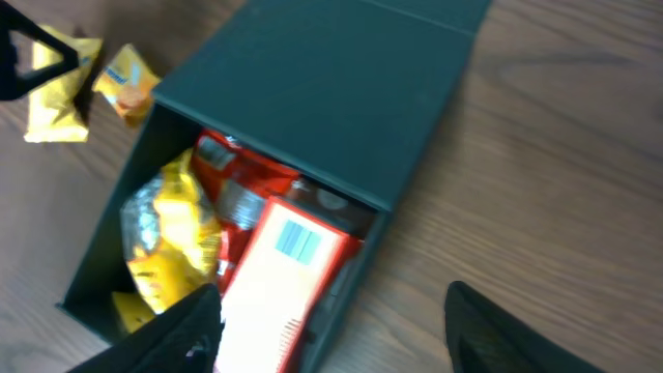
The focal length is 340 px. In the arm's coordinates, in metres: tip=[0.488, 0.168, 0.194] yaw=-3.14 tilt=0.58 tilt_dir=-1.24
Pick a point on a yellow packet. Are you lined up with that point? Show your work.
Yellow packet: at (125, 83)
Where the gripper would land: (369, 262)
Offset right in the picture ≈ -0.243 m
Offset up in the picture ≈ 0.161 m
Picture right, in the arm's axes = (cos(yaw), sin(yaw)) = (cos(-3.14), sin(-3.14)) = (-1.000, -0.002)
Picture up, in the arm's axes = (-sin(yaw), cos(yaw)) = (0.002, -1.000)
Move = offset right × picture right + offset up × picture up = -0.243 × (-1.000, -0.002) + 0.161 × (0.002, -1.000) = (0.243, -0.161) m
New position = tip + move = (0.488, 0.168) + (0.243, -0.161) = (0.731, 0.007) m
Length of the move = √(0.243² + (-0.161)²) = 0.291 m
Lined up (within 0.02 m)? 0.291 ≥ 0.02, so no
